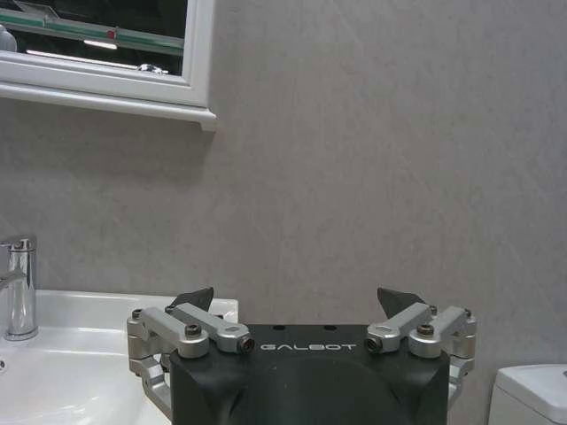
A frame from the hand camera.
**Depth to the point at 241,150, please.**
Around 731 mm

**depth from camera for the point at 509,129**
Around 797 mm

**How far is the point at 211,253 from me, looking through this camera?**
Around 740 mm

